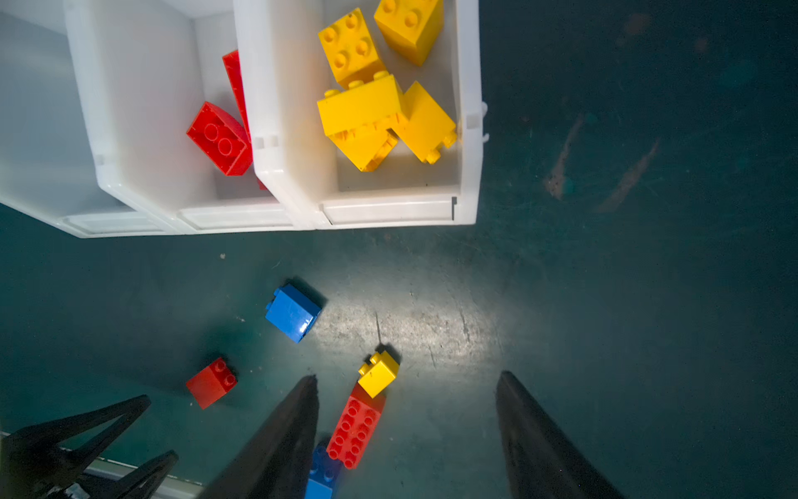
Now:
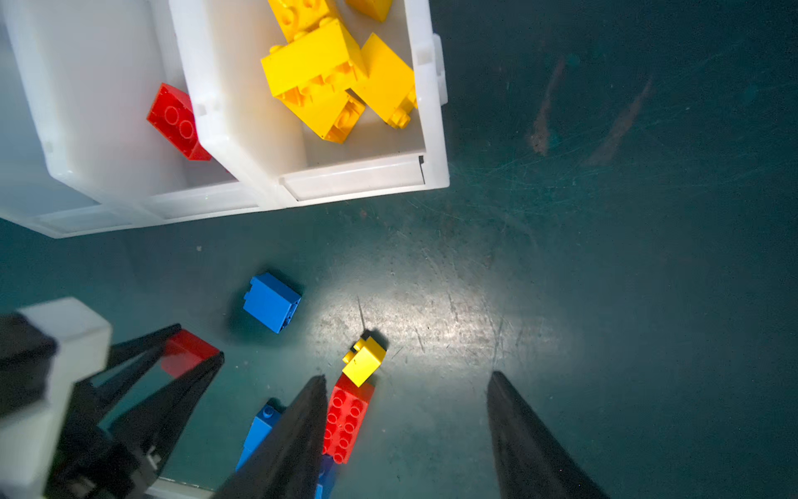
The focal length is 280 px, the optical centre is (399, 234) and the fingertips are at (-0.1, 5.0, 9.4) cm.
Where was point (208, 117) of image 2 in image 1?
[266, 150]
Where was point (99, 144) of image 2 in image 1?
[145, 157]
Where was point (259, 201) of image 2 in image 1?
[295, 222]
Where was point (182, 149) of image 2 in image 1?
[219, 164]
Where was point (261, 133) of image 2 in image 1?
[307, 164]
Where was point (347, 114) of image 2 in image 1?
[382, 148]
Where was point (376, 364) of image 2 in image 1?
[392, 377]
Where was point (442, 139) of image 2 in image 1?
[477, 187]
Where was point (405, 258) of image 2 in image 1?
[424, 280]
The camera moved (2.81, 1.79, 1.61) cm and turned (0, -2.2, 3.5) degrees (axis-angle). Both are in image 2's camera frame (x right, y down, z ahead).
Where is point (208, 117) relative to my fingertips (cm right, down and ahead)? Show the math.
Same point in image 1: (266, 150)
Lens distortion: small
With the camera's turn undone = (266, 150) rotated by (0, 2.2, -3.5) degrees = (274, 159)
Parallax in x = 274 - 208 = 66 px
Pixels from centre = 274 - 399 = -125 px
Depth = (focal length · move right - pixels from centre · move ahead) / parallax = (280 · 2.81 - (-125) · 1.61) / 66 = (786.8 - (-201.25)) / 66 = 988.05 / 66 = 15.0 cm
Right of the camera ≈ -10.3 cm
Down from the camera ≈ -5.9 cm
From the fingertips = (right, down, depth) - fingertips = (-10.3, -5.9, 15.0) - (-0.1, 5.0, 9.4) = (-10.2, -10.9, 5.6) cm
Between the fingers? no
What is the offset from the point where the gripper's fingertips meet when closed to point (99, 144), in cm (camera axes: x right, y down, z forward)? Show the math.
Same point in image 1: (145, 157)
Lens distortion: small
With the camera's turn undone = (145, 157) rotated by (0, 2.2, -3.5) degrees = (160, 174)
Parallax in x = 160 - 99 = 61 px
Pixels from centre = 160 - 399 = -239 px
Depth = (focal length · move right - pixels from centre · move ahead) / parallax = (280 · 2.81 - (-239) · 1.61) / 61 = (786.8 - (-384.79)) / 61 = 1171.59 / 61 = 19.2 cm
Right of the camera ≈ -20.7 cm
Down from the camera ≈ -5.7 cm
From the fingertips = (right, down, depth) - fingertips = (-20.7, -5.7, 19.2) - (-0.1, 5.0, 9.4) = (-20.6, -10.7, 9.8) cm
Between the fingers? no
